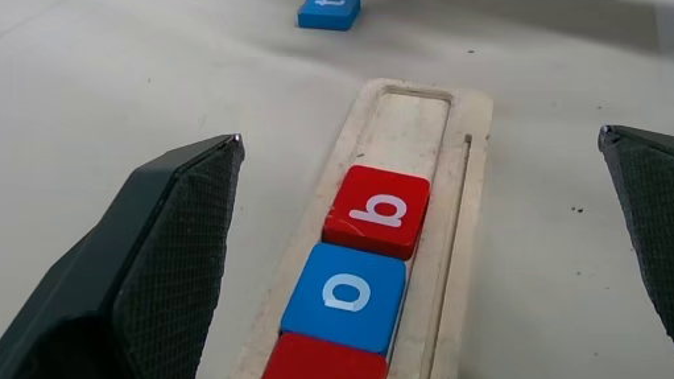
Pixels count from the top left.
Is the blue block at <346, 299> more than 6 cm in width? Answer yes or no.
no

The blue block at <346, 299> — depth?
13.5 cm

